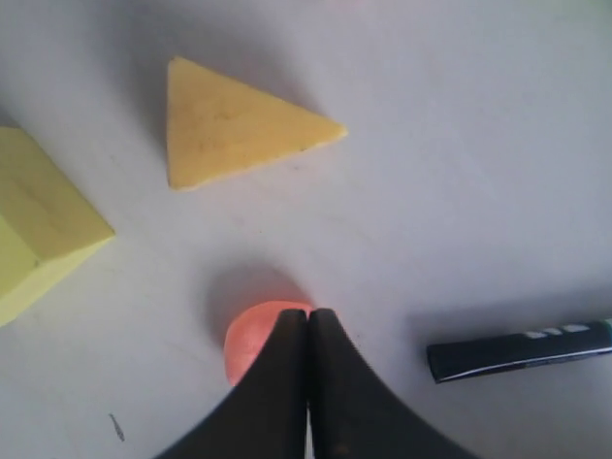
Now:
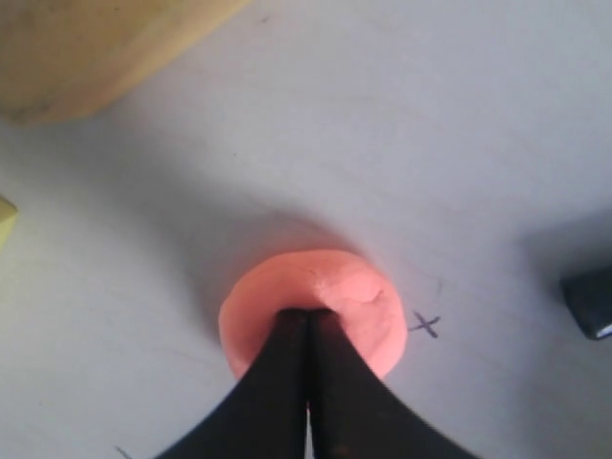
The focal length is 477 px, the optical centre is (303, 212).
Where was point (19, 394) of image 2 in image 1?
[58, 362]
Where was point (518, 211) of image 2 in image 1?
[409, 300]
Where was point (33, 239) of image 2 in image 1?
[118, 255]
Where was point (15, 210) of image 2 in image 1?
[113, 233]
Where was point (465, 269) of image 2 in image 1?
[375, 329]
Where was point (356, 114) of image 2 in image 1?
[332, 226]
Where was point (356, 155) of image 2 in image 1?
[327, 248]
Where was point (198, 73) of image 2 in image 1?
[253, 184]
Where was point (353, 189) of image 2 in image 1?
[321, 267]
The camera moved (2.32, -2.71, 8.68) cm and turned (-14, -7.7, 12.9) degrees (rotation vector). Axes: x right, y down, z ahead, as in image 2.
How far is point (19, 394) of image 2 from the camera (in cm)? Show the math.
Match in image 1: (58, 362)
Lens distortion: small
Corrected for the turn = (58, 362) rotated by (14, 7.7, -12.9) degrees = (167, 275)
Shift in x = 167 - 19 = 148 px
Pixels from centre = 167 - 303 = -136 px
Depth = (focal length * move right - pixels from centre * move ahead) / shift = (477 * 2.32 - (-136) * 8.68) / 148 = (1106.64 - (-1180.48)) / 148 = 2287.12 / 148 = 15.5 cm
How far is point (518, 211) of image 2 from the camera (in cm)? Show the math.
Match in image 1: (409, 300)
Lens distortion: small
Corrected for the turn = (409, 300) rotated by (14, 7.7, -12.9) degrees = (482, 150)
Shift in y = 150 - 211 = -61 px
Pixels from centre = 150 - 212 = -62 px
Depth = (focal length * move down - pixels from centre * move ahead) / shift = (477 * (-2.71) - (-62) * 8.68) / (-61) = (-1292.67 - (-538.16)) / (-61) = -754.51 / (-61) = 12.4 cm
